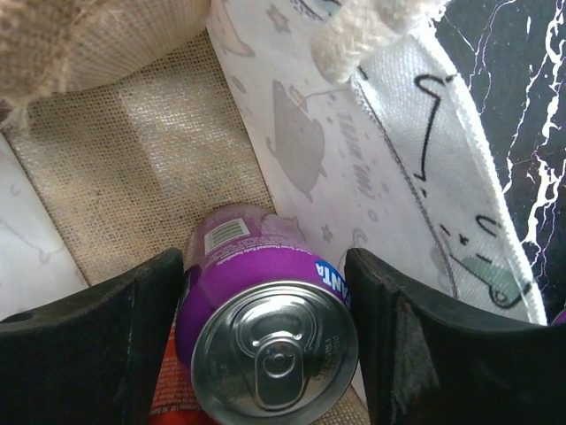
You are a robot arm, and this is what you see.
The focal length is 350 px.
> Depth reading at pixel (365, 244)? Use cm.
13.6 cm
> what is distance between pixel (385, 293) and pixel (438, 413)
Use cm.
3.3 cm
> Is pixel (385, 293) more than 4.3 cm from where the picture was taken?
yes
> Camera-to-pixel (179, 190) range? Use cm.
20.2 cm
